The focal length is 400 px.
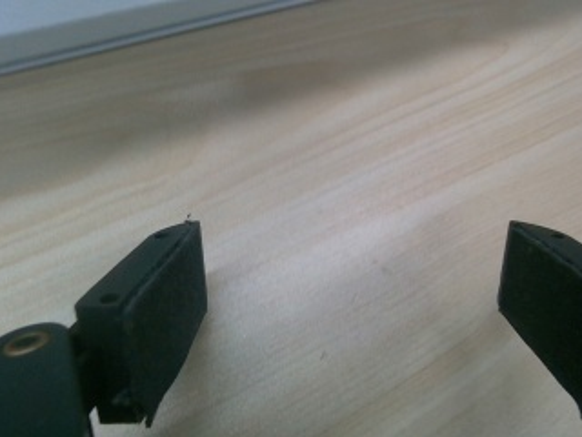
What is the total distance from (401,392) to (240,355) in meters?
0.04

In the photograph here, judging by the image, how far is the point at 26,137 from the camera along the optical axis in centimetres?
12.8

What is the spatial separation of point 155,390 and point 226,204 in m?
0.06

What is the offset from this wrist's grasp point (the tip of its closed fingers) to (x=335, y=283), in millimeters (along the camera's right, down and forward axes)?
(-3, 11, 3)

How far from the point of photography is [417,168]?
136 millimetres

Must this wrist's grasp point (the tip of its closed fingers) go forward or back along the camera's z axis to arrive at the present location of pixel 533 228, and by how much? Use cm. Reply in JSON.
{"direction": "back", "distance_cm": 2.7}

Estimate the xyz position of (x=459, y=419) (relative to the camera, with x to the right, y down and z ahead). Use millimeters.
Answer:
(45, 53, 102)

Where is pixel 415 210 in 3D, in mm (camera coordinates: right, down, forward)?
(41, -3, 129)

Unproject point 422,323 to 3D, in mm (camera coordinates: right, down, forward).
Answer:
(38, 30, 112)

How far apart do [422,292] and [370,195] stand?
0.04 m

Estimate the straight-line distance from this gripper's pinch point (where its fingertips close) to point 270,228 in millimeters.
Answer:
24

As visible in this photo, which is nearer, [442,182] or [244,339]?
[244,339]

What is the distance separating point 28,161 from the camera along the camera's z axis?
124mm

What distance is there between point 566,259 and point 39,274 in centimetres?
12.6

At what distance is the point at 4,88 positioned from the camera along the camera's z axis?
0.14 meters

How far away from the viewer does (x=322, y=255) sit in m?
0.12

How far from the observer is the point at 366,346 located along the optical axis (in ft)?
0.35

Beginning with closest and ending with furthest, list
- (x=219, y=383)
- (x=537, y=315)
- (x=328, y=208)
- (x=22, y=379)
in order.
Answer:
(x=22, y=379) → (x=537, y=315) → (x=219, y=383) → (x=328, y=208)

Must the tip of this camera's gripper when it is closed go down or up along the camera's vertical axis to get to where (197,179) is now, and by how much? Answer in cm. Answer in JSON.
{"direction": "up", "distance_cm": 2.0}

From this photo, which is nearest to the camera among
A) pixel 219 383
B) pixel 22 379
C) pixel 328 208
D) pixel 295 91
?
pixel 22 379

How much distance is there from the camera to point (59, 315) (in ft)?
0.35

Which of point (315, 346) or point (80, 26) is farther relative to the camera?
point (80, 26)

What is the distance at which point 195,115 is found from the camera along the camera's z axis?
138 millimetres

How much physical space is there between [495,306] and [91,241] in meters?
0.12

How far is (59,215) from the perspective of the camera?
0.12m

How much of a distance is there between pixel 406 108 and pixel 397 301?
0.08 meters

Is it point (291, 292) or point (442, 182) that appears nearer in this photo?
point (291, 292)
